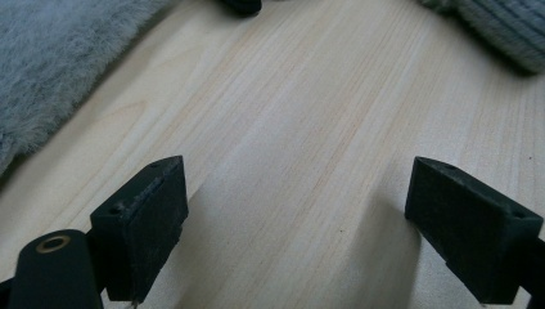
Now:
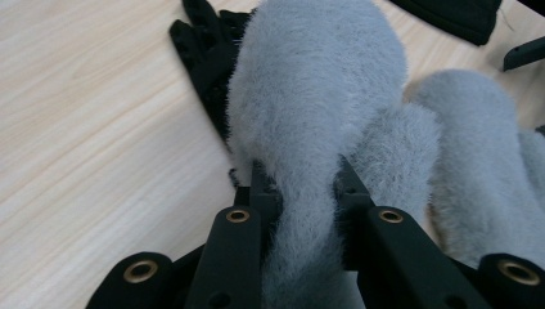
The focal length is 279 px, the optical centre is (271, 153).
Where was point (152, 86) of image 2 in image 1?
out of view
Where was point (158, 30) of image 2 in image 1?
out of view
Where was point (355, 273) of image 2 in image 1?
out of view
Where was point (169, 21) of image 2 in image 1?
out of view
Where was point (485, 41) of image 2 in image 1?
out of view
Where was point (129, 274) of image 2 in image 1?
on the gripper
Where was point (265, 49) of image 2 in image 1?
out of view
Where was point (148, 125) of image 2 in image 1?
out of view
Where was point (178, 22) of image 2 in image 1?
out of view
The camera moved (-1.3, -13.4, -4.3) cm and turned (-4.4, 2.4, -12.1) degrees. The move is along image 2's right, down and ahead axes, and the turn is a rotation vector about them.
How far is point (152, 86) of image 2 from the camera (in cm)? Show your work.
Match in image 1: out of view, so can't triangulate
Estimated depth ≈ 21.7 cm
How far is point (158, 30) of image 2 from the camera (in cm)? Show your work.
Match in image 1: out of view, so can't triangulate
Estimated depth ≈ 23.9 cm
